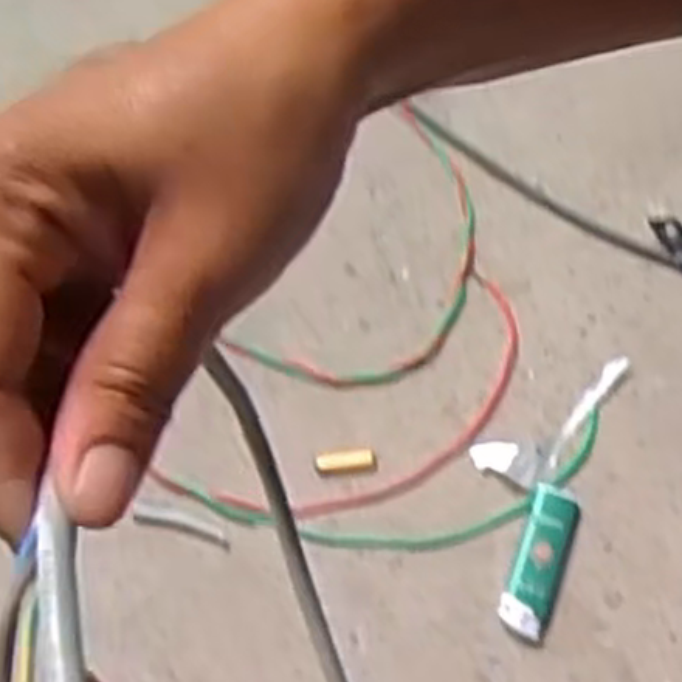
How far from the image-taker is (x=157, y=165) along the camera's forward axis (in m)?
0.24

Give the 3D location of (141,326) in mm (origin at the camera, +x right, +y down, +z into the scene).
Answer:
(-41, -3, 244)

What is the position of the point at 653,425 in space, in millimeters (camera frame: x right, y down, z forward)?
(178, 48, 659)

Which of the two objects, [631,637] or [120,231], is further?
[631,637]

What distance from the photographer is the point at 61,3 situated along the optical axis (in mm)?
814

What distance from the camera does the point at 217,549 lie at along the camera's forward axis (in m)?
0.67

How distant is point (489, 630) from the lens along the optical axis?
62.5cm

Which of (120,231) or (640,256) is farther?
(640,256)

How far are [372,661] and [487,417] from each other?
148 mm

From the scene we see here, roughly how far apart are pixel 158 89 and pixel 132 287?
42mm

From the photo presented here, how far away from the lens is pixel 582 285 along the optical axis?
0.70 m

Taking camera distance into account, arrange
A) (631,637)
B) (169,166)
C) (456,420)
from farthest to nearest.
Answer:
(456,420) → (631,637) → (169,166)

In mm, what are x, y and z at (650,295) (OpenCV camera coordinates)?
(184, -27, 685)

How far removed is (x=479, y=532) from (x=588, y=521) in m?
0.06

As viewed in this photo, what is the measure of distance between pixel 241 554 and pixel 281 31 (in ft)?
1.48

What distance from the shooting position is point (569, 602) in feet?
2.05

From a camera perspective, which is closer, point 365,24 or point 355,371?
point 365,24

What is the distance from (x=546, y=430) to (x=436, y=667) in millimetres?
141

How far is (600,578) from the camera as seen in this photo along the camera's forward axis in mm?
630

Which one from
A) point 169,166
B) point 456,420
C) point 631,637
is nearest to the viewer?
point 169,166

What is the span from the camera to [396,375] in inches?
27.20

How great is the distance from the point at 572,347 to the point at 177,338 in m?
0.47

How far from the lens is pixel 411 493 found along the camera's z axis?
0.66 m
